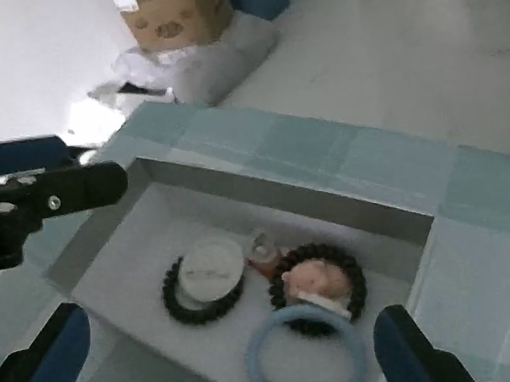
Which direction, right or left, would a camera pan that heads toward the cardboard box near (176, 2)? left
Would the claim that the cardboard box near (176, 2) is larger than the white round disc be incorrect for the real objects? no
